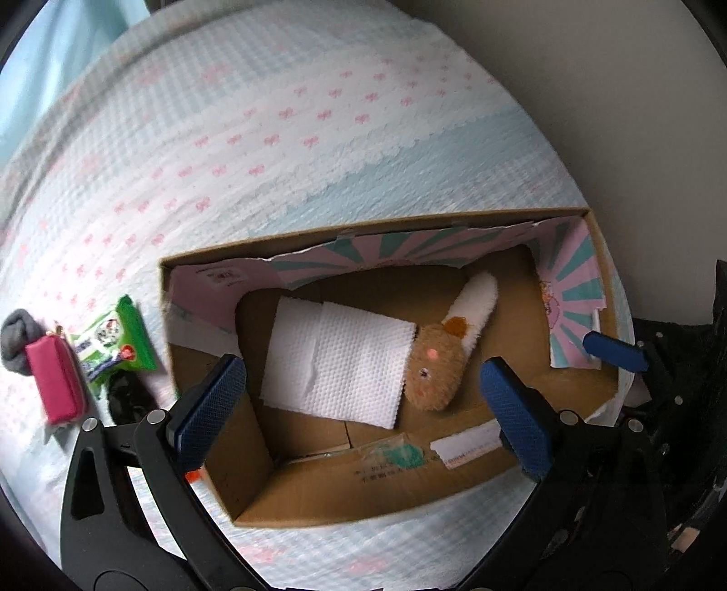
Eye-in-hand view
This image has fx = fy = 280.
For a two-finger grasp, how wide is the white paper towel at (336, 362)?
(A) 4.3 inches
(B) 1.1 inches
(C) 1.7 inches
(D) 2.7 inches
A

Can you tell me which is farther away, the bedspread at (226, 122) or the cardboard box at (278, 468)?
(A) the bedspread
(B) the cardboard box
A

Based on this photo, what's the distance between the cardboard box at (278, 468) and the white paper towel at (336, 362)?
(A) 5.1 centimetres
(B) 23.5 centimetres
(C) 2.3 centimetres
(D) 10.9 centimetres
D

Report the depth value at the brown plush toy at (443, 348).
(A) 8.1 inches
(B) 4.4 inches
A

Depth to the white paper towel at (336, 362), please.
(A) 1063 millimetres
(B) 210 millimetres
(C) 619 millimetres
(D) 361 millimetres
B

